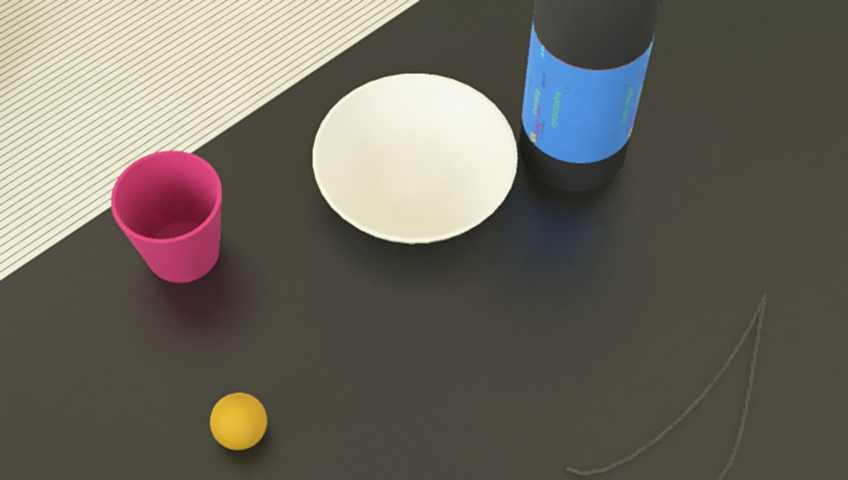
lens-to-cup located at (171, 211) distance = 101.8 centimeters
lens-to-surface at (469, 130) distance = 106.0 centimeters
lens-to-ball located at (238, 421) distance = 90.4 centimeters
